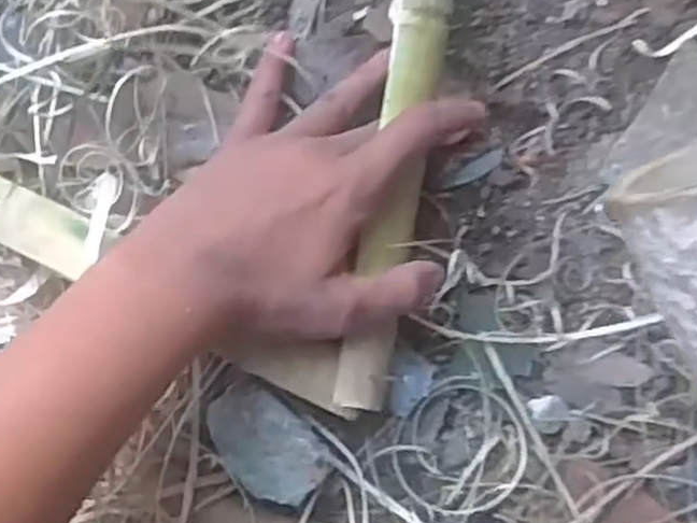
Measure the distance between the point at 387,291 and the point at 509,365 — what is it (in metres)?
0.094

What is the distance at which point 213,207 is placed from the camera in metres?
0.336

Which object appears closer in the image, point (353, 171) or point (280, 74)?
point (353, 171)

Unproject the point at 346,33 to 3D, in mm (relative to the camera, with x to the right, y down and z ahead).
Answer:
(-2, -111, 410)

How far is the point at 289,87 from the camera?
0.404m

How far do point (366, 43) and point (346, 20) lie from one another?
1.5 centimetres

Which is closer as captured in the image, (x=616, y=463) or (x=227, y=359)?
(x=227, y=359)

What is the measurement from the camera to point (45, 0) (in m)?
0.364

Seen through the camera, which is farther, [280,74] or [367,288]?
[280,74]

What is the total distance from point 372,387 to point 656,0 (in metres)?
0.225

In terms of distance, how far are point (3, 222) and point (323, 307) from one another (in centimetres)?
14.5

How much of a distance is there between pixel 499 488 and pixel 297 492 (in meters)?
0.090

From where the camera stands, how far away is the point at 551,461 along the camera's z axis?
0.404m

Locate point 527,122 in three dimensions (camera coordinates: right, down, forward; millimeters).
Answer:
(82, -67, 419)

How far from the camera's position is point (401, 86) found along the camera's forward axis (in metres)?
0.381

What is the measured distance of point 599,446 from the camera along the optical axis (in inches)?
16.33

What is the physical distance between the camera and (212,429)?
38.1cm

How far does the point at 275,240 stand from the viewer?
327mm

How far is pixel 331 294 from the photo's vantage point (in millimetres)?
338

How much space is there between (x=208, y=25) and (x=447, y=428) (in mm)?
222

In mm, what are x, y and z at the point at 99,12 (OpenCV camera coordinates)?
(-111, -112, 358)
